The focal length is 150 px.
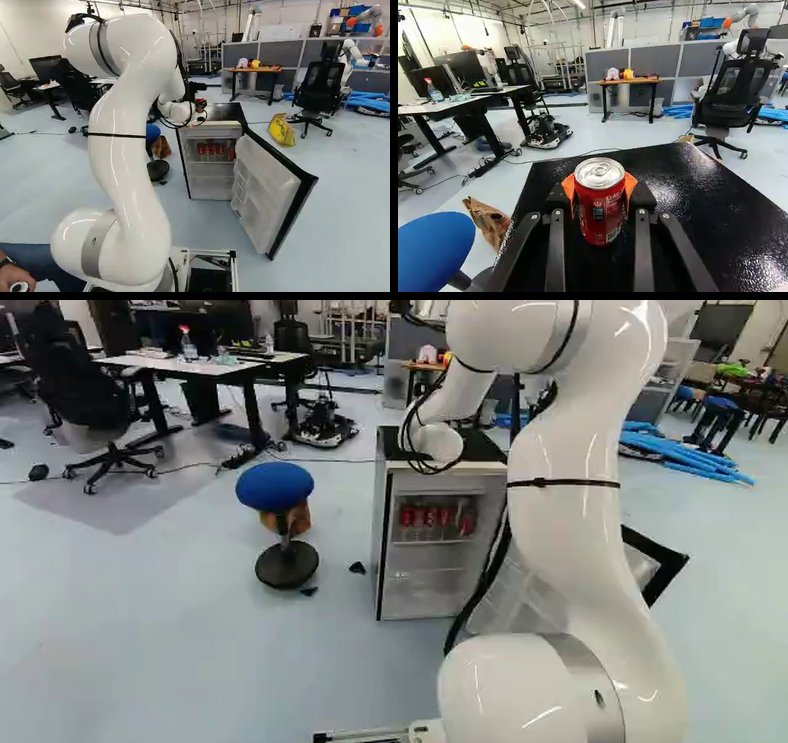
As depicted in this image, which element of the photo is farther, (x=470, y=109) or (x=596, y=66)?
(x=596, y=66)

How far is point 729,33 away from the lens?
101.67 inches

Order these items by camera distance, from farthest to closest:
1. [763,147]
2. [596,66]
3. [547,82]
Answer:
[547,82] > [596,66] > [763,147]

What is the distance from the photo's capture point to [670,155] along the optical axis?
396 millimetres

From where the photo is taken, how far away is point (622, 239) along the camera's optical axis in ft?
0.719

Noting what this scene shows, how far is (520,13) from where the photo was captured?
5.934 metres

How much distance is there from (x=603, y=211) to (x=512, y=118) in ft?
12.834

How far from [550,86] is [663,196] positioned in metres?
5.687

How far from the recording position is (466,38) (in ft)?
17.430

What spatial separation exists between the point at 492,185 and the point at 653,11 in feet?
26.705

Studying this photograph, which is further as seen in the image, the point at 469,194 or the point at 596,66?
the point at 596,66

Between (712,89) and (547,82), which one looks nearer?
(712,89)

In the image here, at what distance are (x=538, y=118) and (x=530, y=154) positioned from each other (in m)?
0.521

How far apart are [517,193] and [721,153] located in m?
2.286

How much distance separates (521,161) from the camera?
72.36 inches

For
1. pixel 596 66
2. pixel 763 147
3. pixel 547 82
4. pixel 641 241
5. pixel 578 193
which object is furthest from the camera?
pixel 547 82

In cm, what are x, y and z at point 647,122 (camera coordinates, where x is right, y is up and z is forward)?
(90.1, 56.4, 268.9)

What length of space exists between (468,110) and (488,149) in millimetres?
1016

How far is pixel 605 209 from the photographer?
0.157 m

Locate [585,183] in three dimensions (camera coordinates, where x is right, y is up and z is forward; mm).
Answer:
(-14, -31, 148)

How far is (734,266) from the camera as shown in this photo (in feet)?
0.589

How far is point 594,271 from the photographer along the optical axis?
0.616 ft

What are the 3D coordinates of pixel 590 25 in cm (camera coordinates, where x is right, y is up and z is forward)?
(-34.8, 514.9, 583.4)
